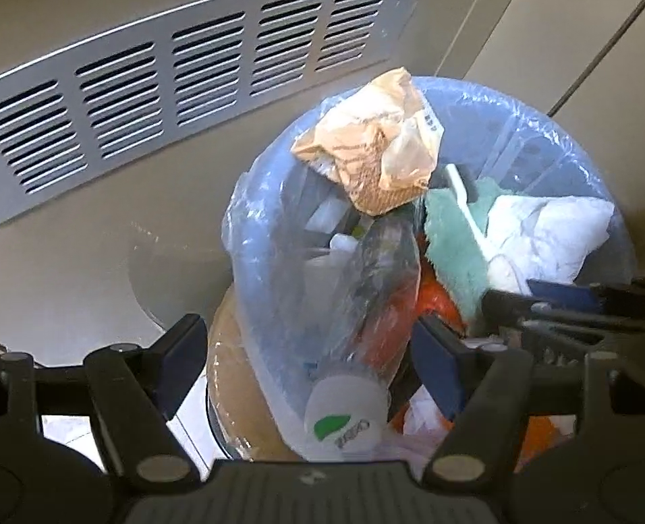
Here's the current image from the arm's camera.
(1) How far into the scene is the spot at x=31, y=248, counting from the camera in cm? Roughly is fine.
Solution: 23
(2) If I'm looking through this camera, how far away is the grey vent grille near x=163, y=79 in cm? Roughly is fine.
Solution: 18
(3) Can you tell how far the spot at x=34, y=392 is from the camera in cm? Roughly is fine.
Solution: 8
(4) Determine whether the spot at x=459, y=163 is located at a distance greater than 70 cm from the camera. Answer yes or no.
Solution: No
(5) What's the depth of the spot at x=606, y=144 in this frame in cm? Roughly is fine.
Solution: 28
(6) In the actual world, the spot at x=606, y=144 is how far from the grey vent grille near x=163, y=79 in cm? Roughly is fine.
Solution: 26
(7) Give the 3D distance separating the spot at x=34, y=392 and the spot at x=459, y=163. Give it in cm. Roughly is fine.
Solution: 29
